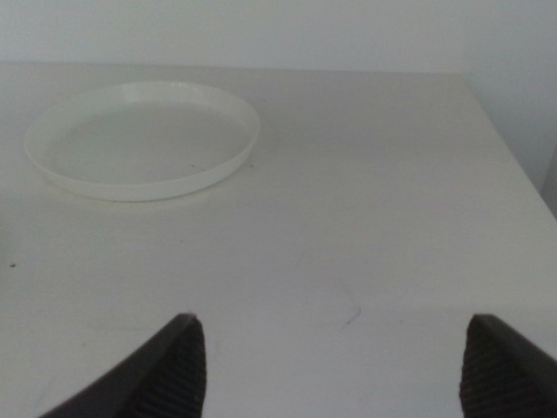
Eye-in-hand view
Need to know the nearer one: the spot at pixel (x=345, y=34) or the spot at pixel (x=183, y=271). The spot at pixel (x=183, y=271).
Kindly provide the distance between the spot at pixel (x=397, y=301) and the spot at pixel (x=523, y=271). Measure in m. 0.091 m.
Is the spot at pixel (x=291, y=353) further back in the scene than the spot at pixel (x=545, y=38)? Nope.
Where along the depth axis is the spot at pixel (x=504, y=260), counting from the camera in m? 0.342 m.
Camera distance of the spot at pixel (x=397, y=301) in m? 0.315 m.
Please report the distance between the lens and the spot at pixel (x=523, y=271). Measure in m. 0.334 m.
